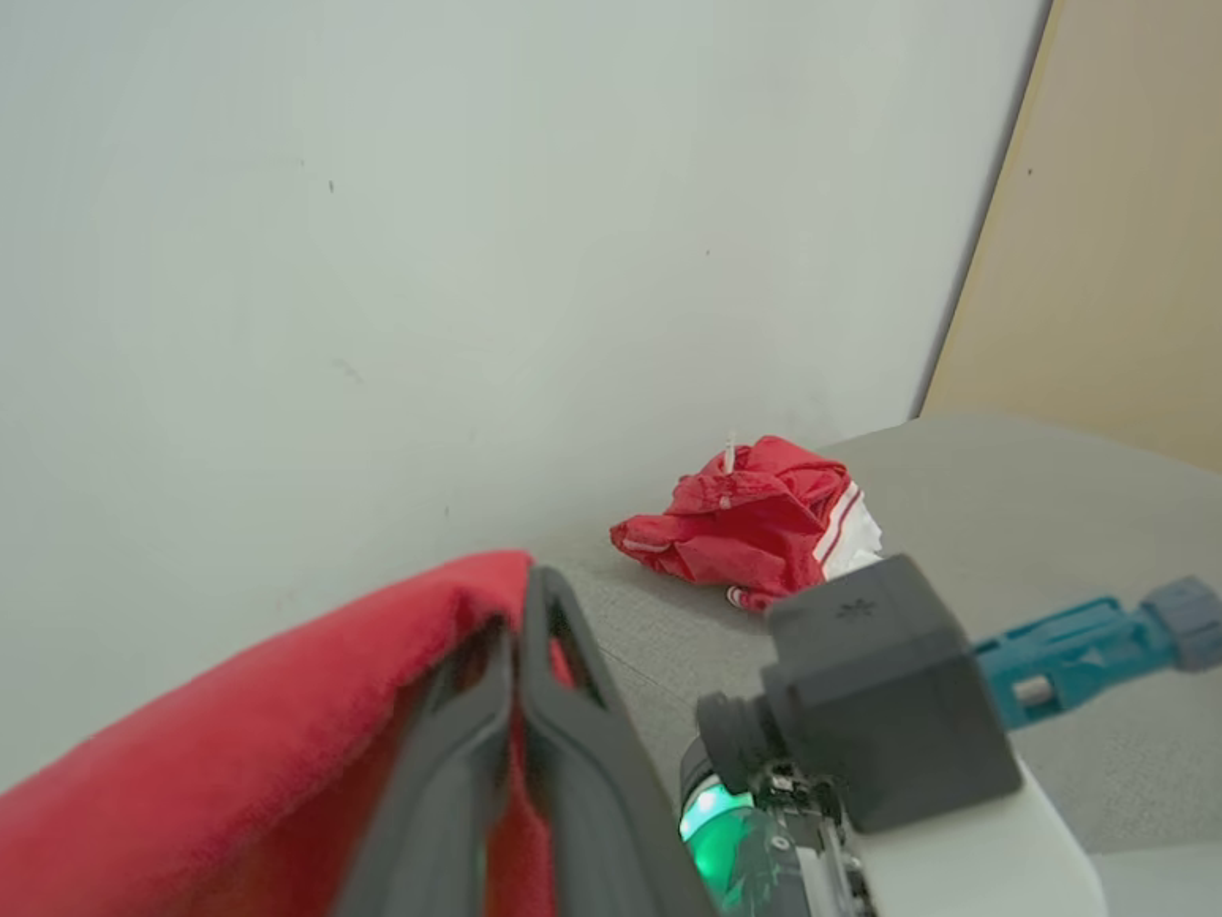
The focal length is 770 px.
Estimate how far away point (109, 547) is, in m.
0.647
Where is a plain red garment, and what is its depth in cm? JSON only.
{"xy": [751, 514], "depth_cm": 53.4}
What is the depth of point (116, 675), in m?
0.697
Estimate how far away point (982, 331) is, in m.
1.430
